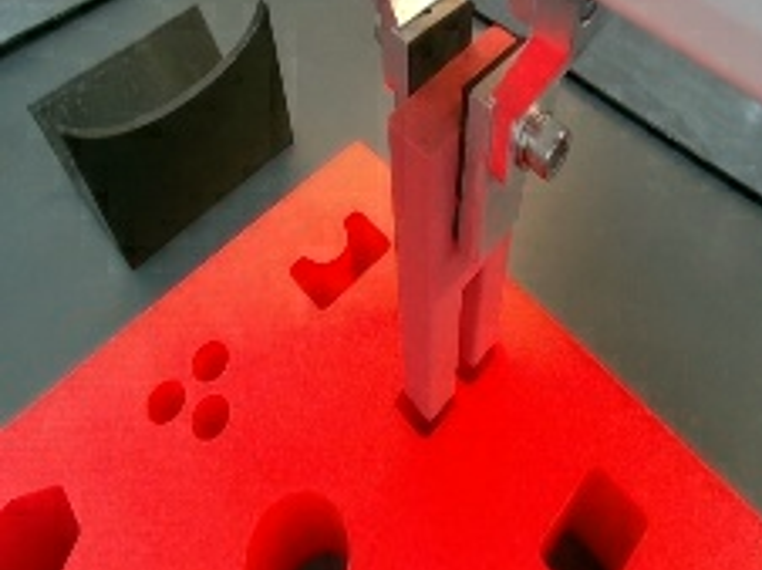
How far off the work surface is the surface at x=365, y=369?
It's 2.0 in up.

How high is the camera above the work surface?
It's 9.0 in up.

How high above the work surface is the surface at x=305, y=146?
It's 0.0 in up.

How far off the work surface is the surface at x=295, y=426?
It's 2.0 in up.

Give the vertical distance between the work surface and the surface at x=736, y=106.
Its height is 1.0 in.

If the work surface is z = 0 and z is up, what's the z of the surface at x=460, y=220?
It's 5.2 in up.

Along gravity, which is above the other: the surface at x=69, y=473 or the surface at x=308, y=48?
The surface at x=69, y=473 is higher.

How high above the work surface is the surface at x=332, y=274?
It's 1.7 in up.

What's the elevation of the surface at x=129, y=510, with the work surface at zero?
Its height is 2.0 in.

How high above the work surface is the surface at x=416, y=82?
Its height is 6.0 in.

